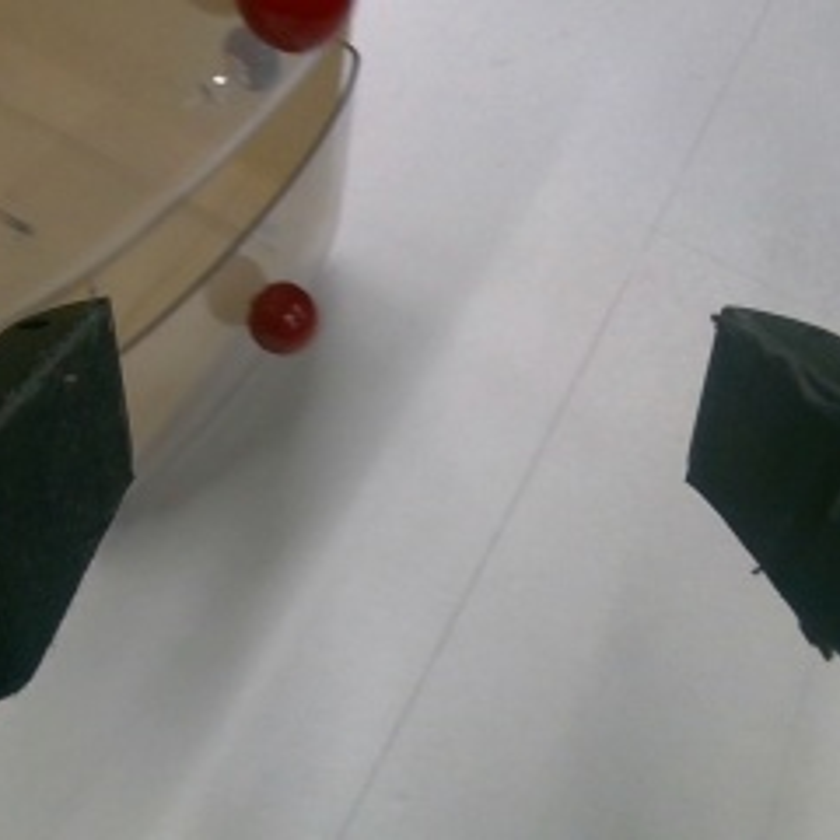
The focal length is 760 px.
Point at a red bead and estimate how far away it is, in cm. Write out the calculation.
Pixel: (285, 313)
Edge pixels: (283, 281), (283, 351)
Span in pixels = 351 − 281 = 70 px
Physical span ≈ 1.6 cm
Distance = focal length × physical span / span in pixels = 760 × 1.6 / 70 = 17.4 cm
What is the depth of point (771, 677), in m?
0.206
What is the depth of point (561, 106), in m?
0.302
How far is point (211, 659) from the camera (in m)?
0.195
